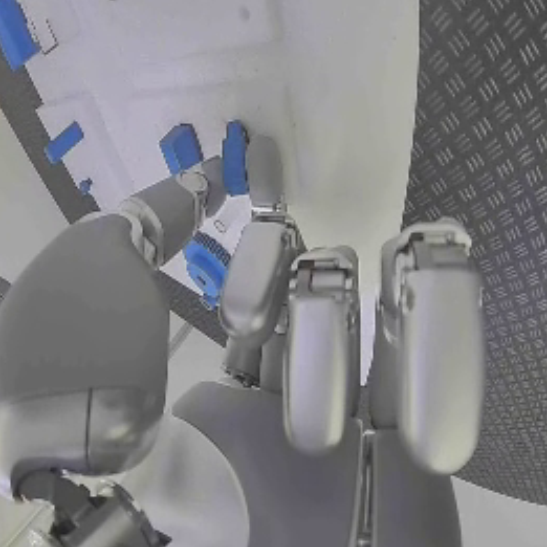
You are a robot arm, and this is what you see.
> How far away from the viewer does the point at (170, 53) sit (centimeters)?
I'd estimate 11.2 centimeters.
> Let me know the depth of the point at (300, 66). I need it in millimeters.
About 98 millimeters.
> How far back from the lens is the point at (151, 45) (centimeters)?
That's 11.2 centimeters.
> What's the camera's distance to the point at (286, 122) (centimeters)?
11.6 centimeters or so.
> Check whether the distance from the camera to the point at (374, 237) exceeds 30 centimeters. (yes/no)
No
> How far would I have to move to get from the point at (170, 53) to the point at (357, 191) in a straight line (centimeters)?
10.3 centimeters
